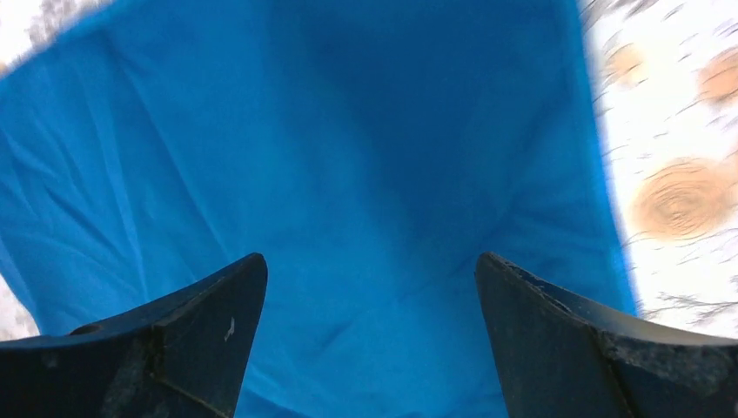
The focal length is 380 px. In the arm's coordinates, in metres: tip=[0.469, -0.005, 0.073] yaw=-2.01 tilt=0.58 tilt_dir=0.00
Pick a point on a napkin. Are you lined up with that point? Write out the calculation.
Napkin: at (348, 157)
Spot straight below the gripper: (403, 205)
Gap right in the picture: about -0.032 m
Gap up in the picture: about 0.025 m
Picture right, in the arm's axes = (cos(yaw), sin(yaw)) = (cos(-2.01), sin(-2.01)) = (-0.425, -0.905)
Picture up, in the arm's axes = (-sin(yaw), cos(yaw)) = (0.905, -0.425)
Move = gap right * picture right + gap up * picture up = -0.032 * (-0.425, -0.905) + 0.025 * (0.905, -0.425) = (0.036, 0.018) m
Target = tip + move = (0.469, -0.005) + (0.036, 0.018) = (0.505, 0.013) m
Distance to move = sqrt(0.036^2 + 0.018^2) = 0.040 m
Lined up (within 0.02 m)? 0.040 >= 0.02, so no
